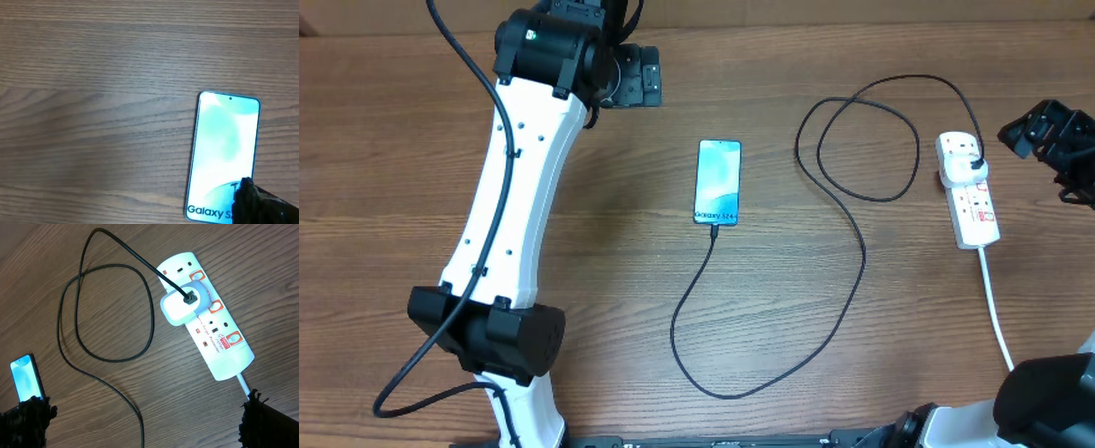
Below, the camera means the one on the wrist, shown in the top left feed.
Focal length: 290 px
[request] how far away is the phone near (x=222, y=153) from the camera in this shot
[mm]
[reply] Close to 375 mm.
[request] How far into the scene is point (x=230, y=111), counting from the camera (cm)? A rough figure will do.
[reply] The camera is 38 cm from point (x=230, y=111).
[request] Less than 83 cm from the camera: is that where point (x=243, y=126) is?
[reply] Yes.
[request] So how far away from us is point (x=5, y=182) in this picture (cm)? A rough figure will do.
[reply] The camera is 34 cm from point (x=5, y=182).
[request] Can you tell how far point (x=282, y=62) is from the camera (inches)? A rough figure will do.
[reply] Looks like 16 in.
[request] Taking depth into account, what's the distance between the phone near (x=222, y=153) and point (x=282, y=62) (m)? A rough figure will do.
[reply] 0.14 m
